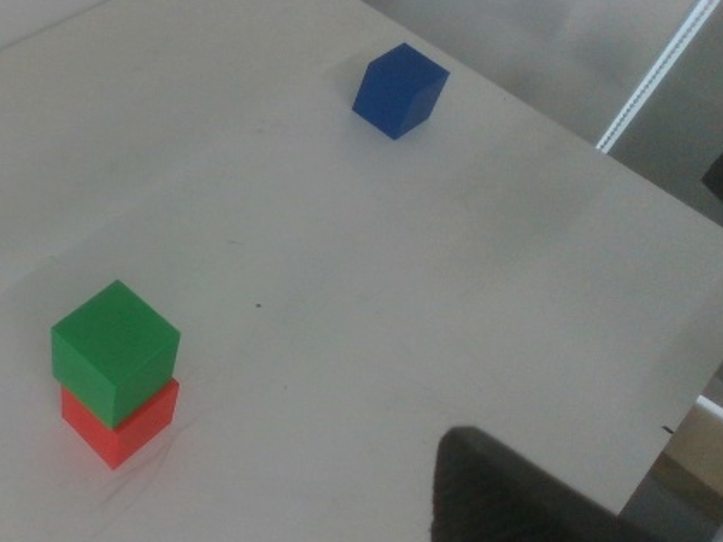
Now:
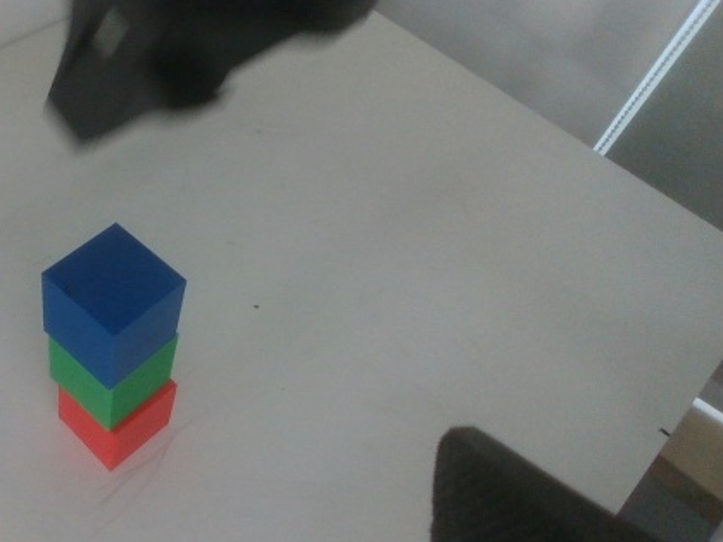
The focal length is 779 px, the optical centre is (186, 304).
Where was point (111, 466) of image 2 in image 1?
[114, 465]
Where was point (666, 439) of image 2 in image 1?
[670, 436]
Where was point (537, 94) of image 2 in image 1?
[539, 93]
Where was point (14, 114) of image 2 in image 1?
[16, 115]
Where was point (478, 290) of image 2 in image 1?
[480, 289]
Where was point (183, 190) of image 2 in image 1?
[185, 190]
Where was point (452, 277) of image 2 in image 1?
[454, 275]
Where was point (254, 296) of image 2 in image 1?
[256, 295]
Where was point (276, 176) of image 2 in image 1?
[278, 176]
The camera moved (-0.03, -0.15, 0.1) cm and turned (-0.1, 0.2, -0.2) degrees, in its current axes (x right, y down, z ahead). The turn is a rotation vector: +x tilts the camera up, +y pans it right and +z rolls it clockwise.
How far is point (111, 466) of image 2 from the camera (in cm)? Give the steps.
In image 1: (114, 465)
Lens distortion: small
With the camera's turn undone = (114, 465) rotated by (0.1, -0.2, 0.2) degrees = (111, 463)
Disparity in y = 463 - 466 = -3 px, too small to triangulate
Depth by eye ≈ 49.0 cm
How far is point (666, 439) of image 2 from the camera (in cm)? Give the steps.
In image 1: (670, 436)
Lens distortion: small
With the camera's turn undone = (670, 436) rotated by (0.1, -0.2, 0.2) degrees = (666, 436)
Disparity in y = 436 - 439 = -3 px, too small to triangulate
Depth by eye ≈ 53.2 cm
